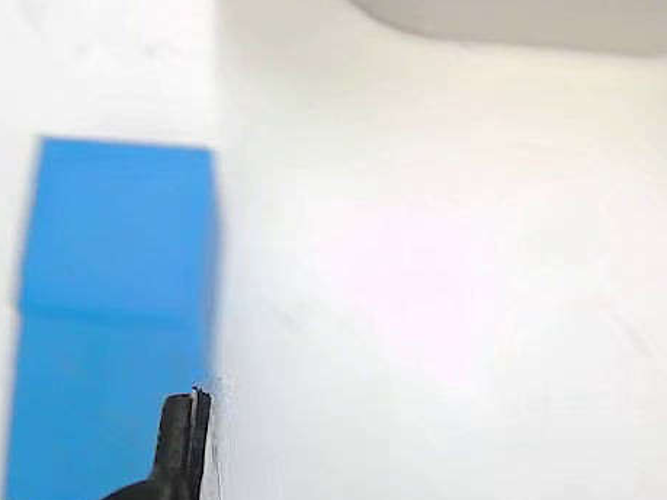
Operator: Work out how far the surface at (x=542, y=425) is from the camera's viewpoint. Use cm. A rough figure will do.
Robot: 30 cm
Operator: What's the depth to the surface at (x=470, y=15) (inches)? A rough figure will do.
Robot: 13 in
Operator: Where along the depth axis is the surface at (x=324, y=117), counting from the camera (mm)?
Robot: 339 mm
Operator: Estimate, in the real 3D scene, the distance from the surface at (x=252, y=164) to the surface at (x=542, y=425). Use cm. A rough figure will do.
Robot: 13 cm
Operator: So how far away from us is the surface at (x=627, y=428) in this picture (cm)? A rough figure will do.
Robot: 31 cm
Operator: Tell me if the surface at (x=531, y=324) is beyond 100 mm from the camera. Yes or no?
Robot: yes
